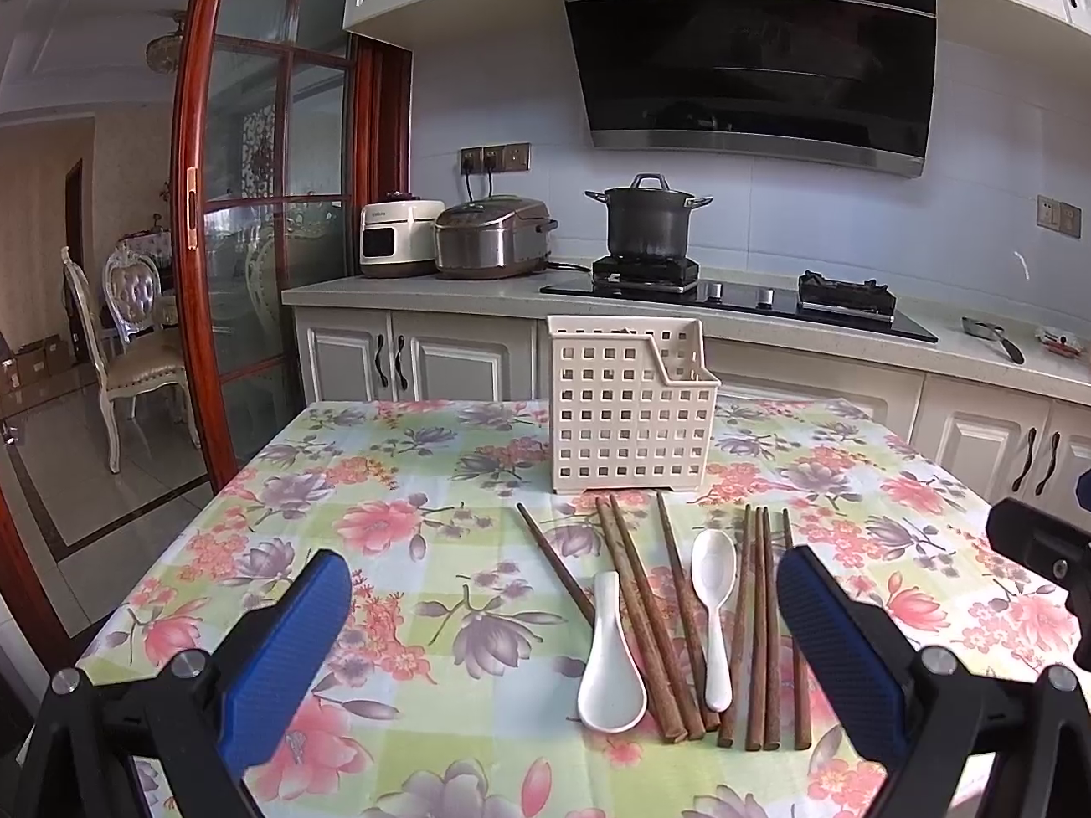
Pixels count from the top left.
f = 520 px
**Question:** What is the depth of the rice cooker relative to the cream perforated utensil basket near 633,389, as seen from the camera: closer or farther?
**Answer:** Farther

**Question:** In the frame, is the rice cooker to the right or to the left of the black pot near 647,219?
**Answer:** Left

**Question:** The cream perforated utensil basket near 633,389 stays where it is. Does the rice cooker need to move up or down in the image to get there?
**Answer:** Down

